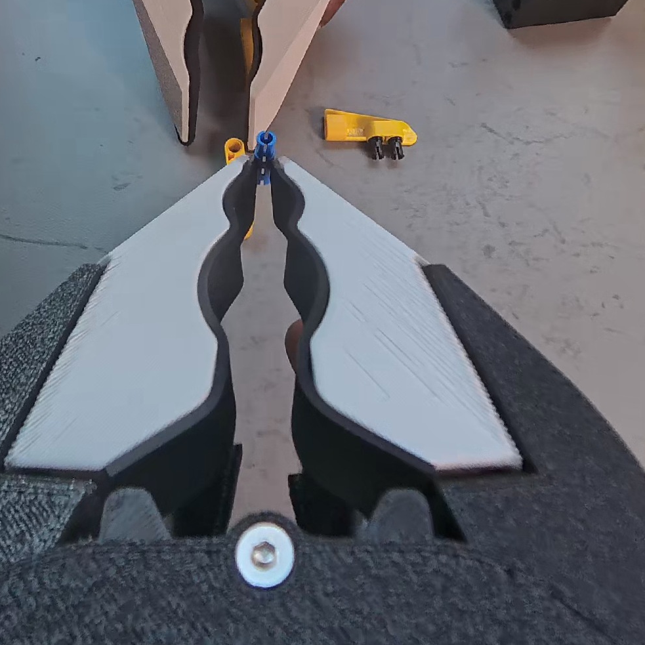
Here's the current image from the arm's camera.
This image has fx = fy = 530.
Looking at the surface at (x=594, y=209) and the surface at (x=13, y=504), the one further back is the surface at (x=594, y=209).
The z-distance from the camera to the surface at (x=621, y=153) is 22.8 centimeters.
Between the surface at (x=23, y=480) and the surface at (x=216, y=287), the greater distance from the camera belongs to the surface at (x=216, y=287).
The camera's distance to the surface at (x=394, y=128) comes out to 20.6 centimeters.
Looking through the camera, the surface at (x=325, y=165) is about 20.7 centimeters away.
The direct distance between the surface at (x=216, y=287) and the surface at (x=621, y=153) works out to 20.8 centimeters.
